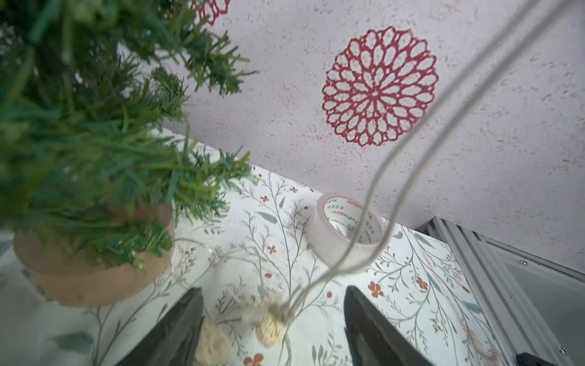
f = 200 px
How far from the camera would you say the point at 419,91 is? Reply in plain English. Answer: The camera is separated from the point at 419,91 by 31.0 cm.
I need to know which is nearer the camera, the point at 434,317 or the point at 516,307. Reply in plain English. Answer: Of the point at 434,317 and the point at 516,307, the lower depth value goes to the point at 434,317.
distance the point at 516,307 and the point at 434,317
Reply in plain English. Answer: The real-world distance between the point at 516,307 and the point at 434,317 is approximately 15.1 cm.
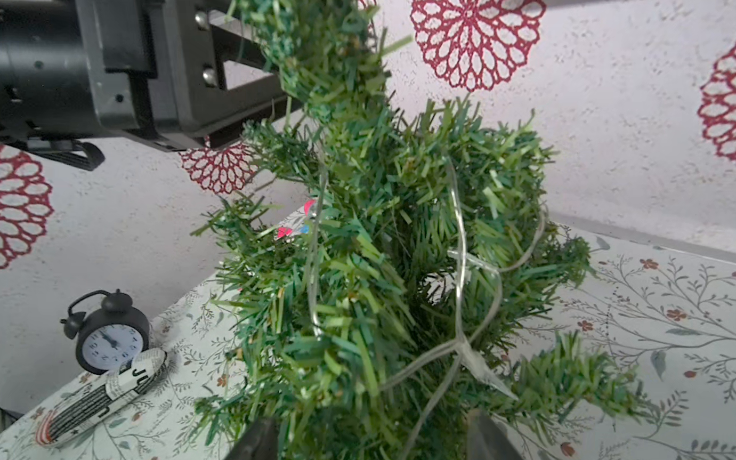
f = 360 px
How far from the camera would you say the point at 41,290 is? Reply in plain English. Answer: The camera is separated from the point at 41,290 by 56.7 cm.
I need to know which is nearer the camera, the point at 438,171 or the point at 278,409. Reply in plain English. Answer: Of the point at 438,171 and the point at 278,409, the lower depth value goes to the point at 278,409.
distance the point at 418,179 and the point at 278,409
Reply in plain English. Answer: The real-world distance between the point at 418,179 and the point at 278,409 is approximately 9.9 cm.
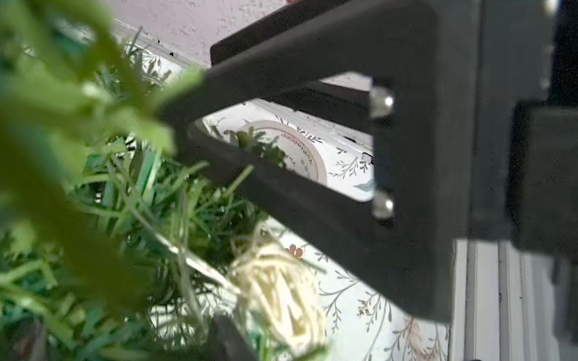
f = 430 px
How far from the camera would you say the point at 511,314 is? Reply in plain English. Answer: The camera is separated from the point at 511,314 by 51.6 cm.
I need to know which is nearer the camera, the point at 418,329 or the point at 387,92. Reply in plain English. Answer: Of the point at 418,329 and the point at 387,92, the lower depth value goes to the point at 387,92.
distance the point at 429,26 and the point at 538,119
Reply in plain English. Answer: The real-world distance between the point at 429,26 and the point at 538,119 is approximately 2.3 cm.
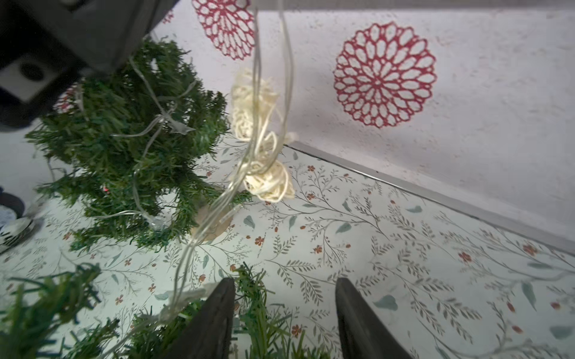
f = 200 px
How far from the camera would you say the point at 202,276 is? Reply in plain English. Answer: The camera is separated from the point at 202,276 by 34.8 cm.
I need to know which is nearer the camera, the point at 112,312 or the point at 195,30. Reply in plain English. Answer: Of the point at 112,312 and the point at 195,30, the lower depth value goes to the point at 112,312.
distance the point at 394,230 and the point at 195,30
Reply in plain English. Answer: The real-world distance between the point at 394,230 and the point at 195,30 is approximately 66.3 cm.
